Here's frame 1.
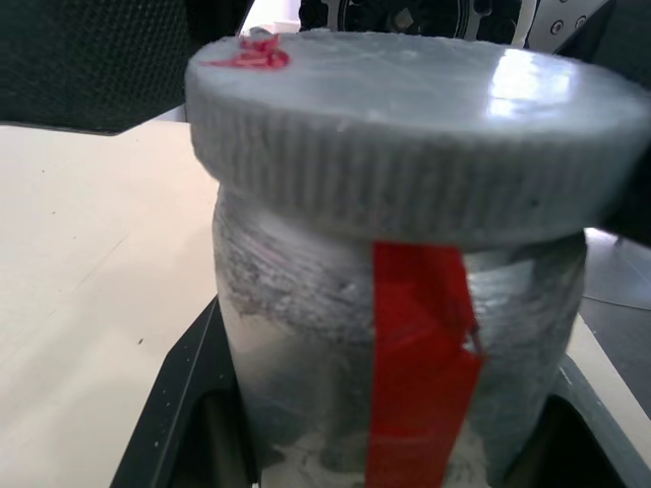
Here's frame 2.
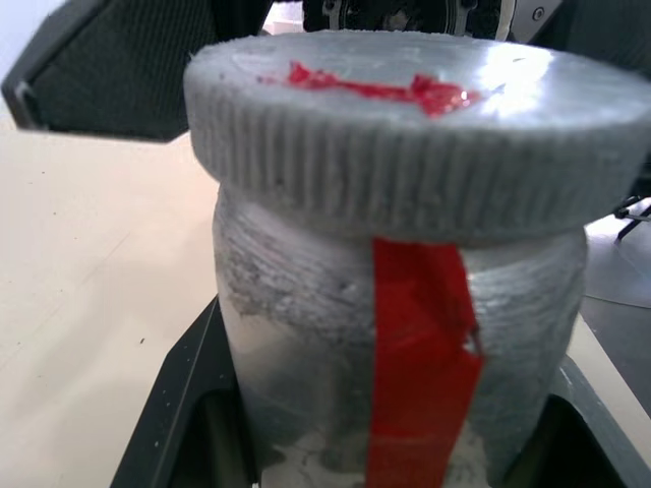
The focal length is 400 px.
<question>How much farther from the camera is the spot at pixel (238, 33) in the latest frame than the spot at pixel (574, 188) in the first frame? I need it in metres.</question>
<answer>0.028</answer>
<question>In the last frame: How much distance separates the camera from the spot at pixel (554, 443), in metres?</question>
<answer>0.063</answer>
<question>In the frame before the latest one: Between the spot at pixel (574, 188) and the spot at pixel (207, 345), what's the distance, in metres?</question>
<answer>0.059</answer>
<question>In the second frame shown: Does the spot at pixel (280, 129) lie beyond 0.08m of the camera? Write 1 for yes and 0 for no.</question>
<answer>0</answer>
